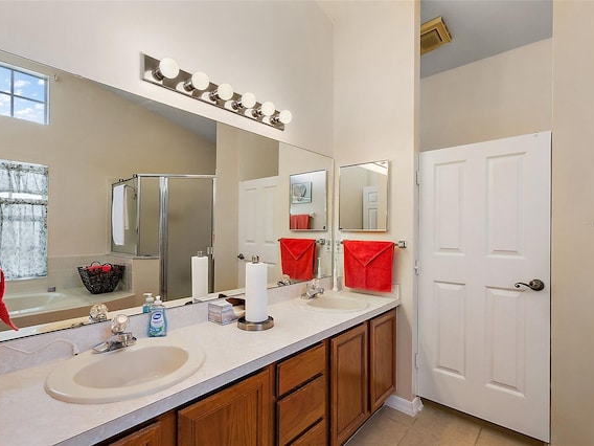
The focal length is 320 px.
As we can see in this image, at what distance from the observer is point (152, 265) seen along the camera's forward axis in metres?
1.50

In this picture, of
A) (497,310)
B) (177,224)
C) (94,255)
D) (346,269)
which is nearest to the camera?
(94,255)

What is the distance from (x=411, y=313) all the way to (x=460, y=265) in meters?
0.47

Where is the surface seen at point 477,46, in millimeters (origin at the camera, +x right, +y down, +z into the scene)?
(1504, -1473, 2680)

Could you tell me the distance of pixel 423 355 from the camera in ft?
7.46

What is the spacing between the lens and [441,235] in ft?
7.28

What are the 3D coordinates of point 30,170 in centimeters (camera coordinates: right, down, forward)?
(-97, -19, 113)

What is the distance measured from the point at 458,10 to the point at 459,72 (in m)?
0.74

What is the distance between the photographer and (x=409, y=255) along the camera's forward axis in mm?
2239

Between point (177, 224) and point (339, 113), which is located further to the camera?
point (339, 113)

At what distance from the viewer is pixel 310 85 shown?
7.96 ft

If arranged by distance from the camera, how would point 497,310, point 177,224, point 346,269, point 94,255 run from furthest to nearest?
point 346,269
point 497,310
point 177,224
point 94,255

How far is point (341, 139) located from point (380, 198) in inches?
24.0

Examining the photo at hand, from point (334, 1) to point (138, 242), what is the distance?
232 cm

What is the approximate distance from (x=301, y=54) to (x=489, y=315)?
7.26ft

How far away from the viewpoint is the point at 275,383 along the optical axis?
127 cm

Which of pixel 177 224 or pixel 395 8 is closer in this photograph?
pixel 177 224

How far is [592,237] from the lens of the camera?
1678mm

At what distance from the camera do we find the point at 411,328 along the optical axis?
2.24 metres

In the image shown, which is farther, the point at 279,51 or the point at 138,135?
the point at 279,51

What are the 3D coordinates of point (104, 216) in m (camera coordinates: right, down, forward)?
(-0.82, -0.03, 1.32)

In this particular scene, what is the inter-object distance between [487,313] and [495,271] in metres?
0.27

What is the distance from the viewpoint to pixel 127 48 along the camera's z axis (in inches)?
53.8
